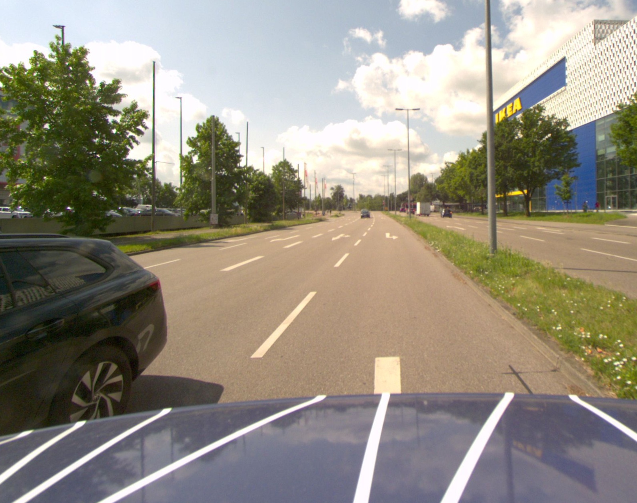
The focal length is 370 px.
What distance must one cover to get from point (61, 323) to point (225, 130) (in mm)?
35094

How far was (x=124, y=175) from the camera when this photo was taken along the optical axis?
21.1 meters

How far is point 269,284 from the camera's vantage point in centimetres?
881

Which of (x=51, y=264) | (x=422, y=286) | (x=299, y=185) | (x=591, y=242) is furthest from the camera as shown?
(x=299, y=185)

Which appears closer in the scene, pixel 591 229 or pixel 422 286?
pixel 422 286

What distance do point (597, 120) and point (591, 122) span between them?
58.5 inches

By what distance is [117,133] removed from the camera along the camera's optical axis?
22.1m

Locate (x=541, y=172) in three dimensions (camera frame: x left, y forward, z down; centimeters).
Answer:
(-3089, 4493, -1065)

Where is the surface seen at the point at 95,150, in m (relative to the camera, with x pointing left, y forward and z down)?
(11.10, 20.75, -5.27)

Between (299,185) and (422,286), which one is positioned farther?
(299,185)

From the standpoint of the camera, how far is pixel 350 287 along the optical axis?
7.99 metres

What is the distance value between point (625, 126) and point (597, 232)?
10.5 meters

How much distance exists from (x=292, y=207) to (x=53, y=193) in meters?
41.8

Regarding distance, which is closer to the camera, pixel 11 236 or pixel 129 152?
pixel 129 152

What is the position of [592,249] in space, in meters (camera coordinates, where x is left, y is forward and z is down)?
(-10.60, 12.53, 0.00)

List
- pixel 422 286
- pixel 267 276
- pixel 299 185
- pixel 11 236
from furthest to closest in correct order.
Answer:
pixel 299 185 > pixel 11 236 > pixel 267 276 > pixel 422 286

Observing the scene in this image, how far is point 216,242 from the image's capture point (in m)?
22.4

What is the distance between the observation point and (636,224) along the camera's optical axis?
2475 centimetres

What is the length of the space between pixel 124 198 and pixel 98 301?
923 inches

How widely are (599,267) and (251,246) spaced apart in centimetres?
1442

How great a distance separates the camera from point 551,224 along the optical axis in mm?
30770

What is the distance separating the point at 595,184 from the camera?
52.8m

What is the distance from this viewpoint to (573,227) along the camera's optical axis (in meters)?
25.5
